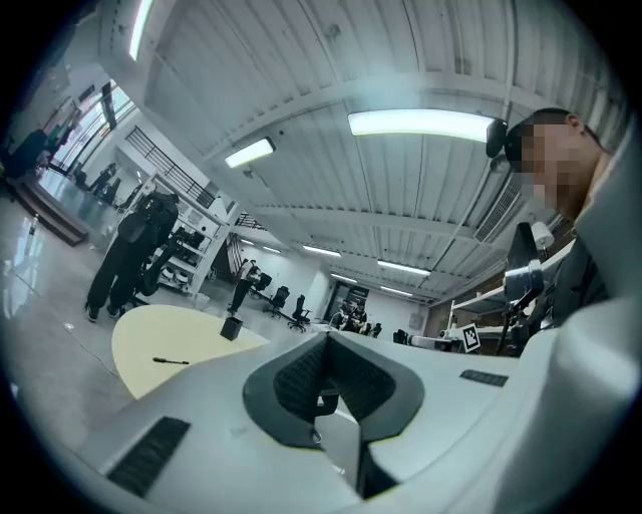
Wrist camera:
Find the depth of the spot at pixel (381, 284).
About 4.95 m
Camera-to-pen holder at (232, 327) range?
About 0.78 m
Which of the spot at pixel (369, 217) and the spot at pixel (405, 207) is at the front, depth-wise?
The spot at pixel (405, 207)
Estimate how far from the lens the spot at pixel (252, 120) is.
About 1.53 m
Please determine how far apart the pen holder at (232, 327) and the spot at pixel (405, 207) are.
About 2.53 m
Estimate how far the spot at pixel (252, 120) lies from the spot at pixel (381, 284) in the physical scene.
About 5.33 m
